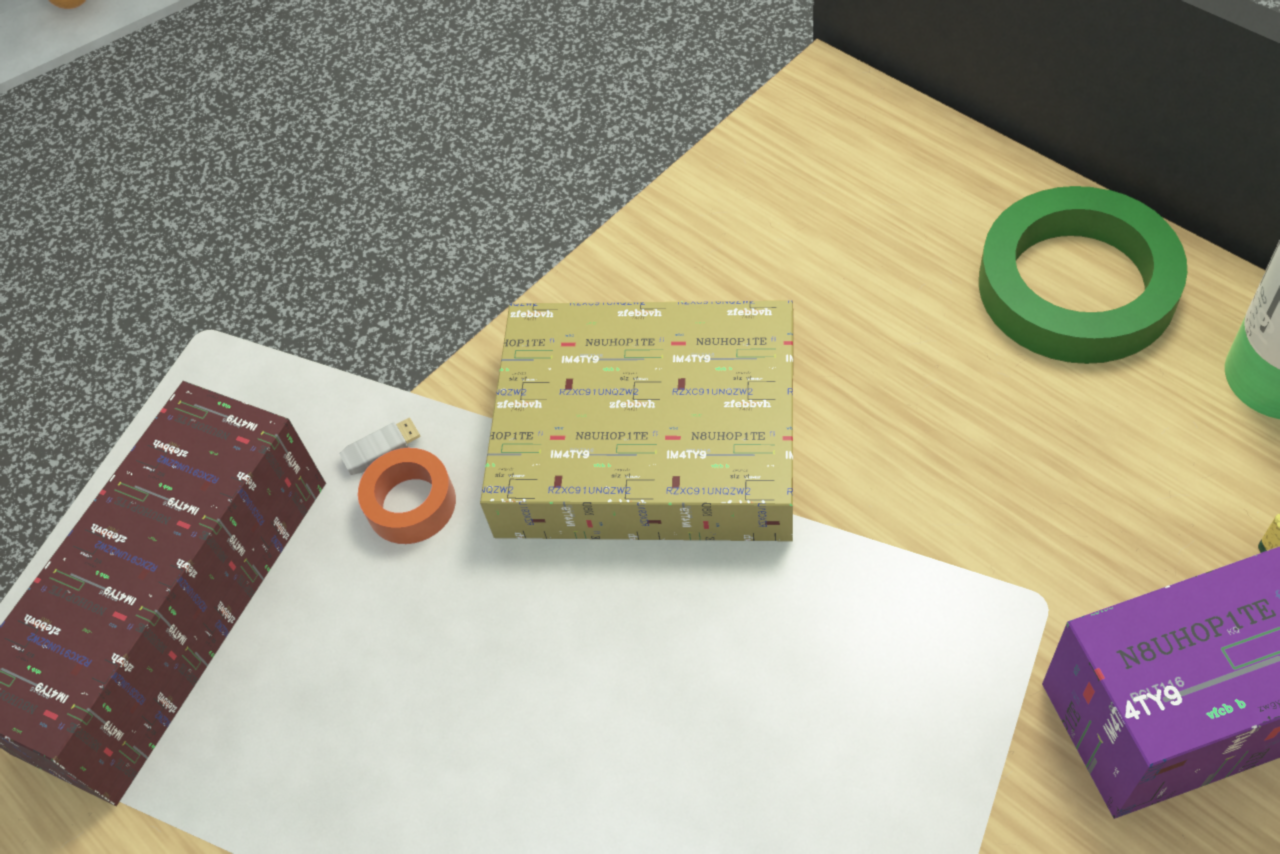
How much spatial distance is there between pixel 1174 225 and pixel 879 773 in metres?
0.386

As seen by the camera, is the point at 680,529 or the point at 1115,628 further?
the point at 680,529

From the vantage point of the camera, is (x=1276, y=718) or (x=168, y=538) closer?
(x=1276, y=718)

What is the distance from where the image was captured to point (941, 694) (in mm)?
651

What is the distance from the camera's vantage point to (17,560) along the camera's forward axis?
5.156 ft

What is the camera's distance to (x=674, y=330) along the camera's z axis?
73.7 centimetres

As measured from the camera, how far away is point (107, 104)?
1996 mm

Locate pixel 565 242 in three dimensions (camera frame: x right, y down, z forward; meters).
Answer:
(-0.098, -0.244, 1.758)

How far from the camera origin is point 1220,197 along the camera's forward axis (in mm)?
770

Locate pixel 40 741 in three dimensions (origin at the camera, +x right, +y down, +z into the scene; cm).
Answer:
(-27.4, 14.4, 60.9)

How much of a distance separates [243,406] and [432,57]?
139.2cm

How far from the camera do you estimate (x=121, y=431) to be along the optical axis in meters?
1.660

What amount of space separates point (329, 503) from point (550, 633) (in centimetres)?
15.3

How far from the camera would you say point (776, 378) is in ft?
2.339

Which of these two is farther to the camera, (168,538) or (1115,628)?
(168,538)

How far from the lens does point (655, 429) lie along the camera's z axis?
703 mm

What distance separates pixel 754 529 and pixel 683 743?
0.117 metres
